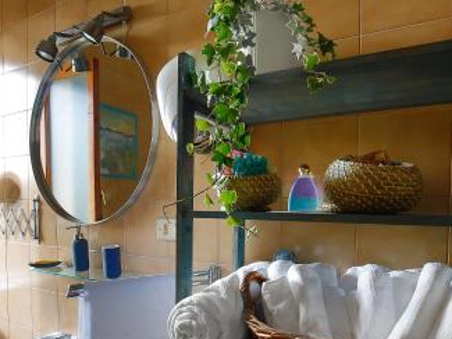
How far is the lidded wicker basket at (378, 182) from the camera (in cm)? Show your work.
Opposite edges: (322, 181), (422, 183)
True size ≈ 17.2 cm
Size in pixels = √((422 − 322)² + (183 − 181)²) = 100 px
Focal length ≈ 350 px
Depth = focal length × true size ÷ size in pixels = 350 × 17.2 ÷ 100 = 60.2 cm
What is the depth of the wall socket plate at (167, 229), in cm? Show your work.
Opposite edges: (166, 217), (166, 240)
True size ≈ 7.9 cm
Size in pixels = 240 − 217 = 23 px
Depth = focal length × true size ÷ size in pixels = 350 × 7.9 ÷ 23 = 120.2 cm
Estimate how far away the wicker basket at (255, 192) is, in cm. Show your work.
Opposite edges: (229, 185), (280, 185)
True size ≈ 10.6 cm
Size in pixels = 280 − 229 = 51 px
Depth = focal length × true size ÷ size in pixels = 350 × 10.6 ÷ 51 = 72.7 cm
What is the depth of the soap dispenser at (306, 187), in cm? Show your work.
Opposite edges: (304, 163), (304, 212)
True size ≈ 11.2 cm
Size in pixels = 212 − 163 = 49 px
Depth = focal length × true size ÷ size in pixels = 350 × 11.2 ÷ 49 = 80.0 cm
